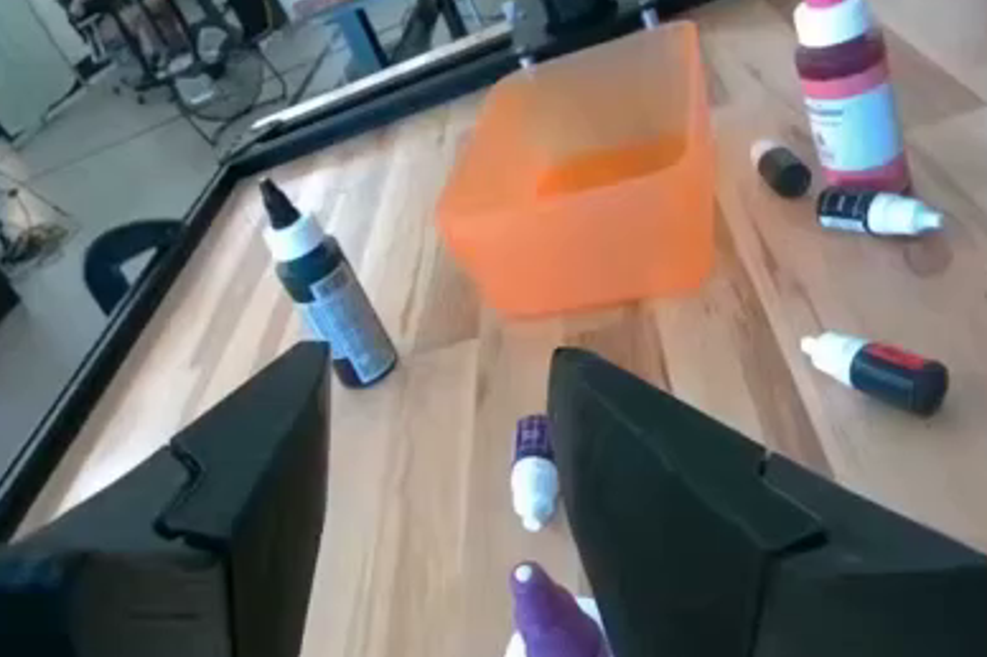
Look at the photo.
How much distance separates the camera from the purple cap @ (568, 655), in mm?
Looks like 142mm.

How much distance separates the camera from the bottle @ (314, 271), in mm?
Looks like 406mm.

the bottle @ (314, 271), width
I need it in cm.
That'd be about 3.3cm.

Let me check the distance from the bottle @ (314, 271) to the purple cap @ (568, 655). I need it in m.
Estimated: 0.278m.

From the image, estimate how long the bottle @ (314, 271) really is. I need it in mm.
I'd guess 118mm.

